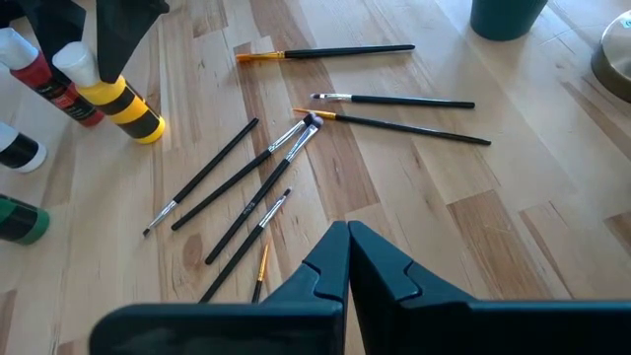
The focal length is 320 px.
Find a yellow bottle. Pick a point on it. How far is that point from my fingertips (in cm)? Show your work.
Where the fingertips would meet: at (352, 231), depth ~ 10.9 cm
Yellow bottle: at (114, 98), depth ~ 26.0 cm
Ahead = object depth - fingertip depth = 26.0 - 10.9 = 15.1 cm
Right of the fingertips ~ -18.1 cm
Down from the fingertips ~ -8.4 cm
Straight-line distance = sqrt(ahead**2 + right**2 + down**2) = sqrt(15.1**2 + (-18.1)**2 + (-8.4)**2) = 25.0 cm
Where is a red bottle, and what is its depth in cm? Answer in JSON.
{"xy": [23, 58], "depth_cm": 26.7}
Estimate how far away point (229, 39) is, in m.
0.36
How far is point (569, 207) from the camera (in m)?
0.22
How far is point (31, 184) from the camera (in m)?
0.31
